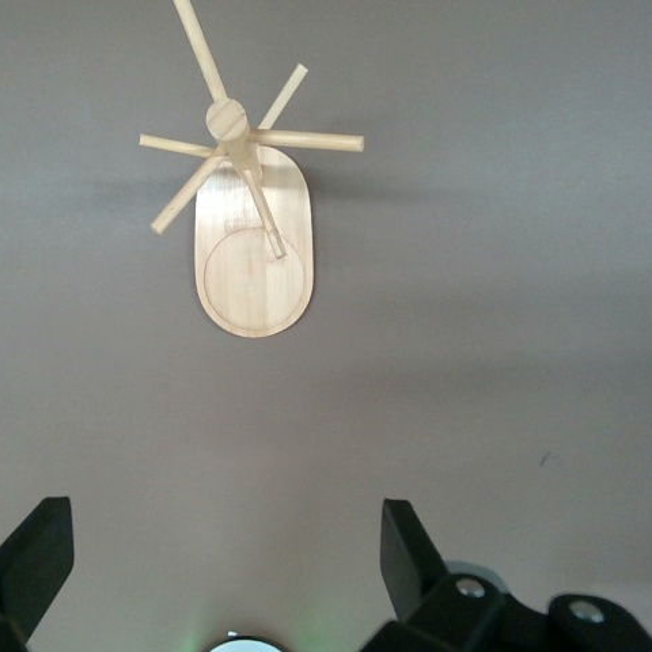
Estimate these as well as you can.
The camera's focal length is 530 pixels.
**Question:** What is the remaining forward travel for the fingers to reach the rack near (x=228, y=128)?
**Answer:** 0.191m

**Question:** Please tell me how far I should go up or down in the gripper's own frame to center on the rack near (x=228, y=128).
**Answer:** up by 0.178m

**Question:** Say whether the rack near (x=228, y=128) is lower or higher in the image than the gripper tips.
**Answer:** higher

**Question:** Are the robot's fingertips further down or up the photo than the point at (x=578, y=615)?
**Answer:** up

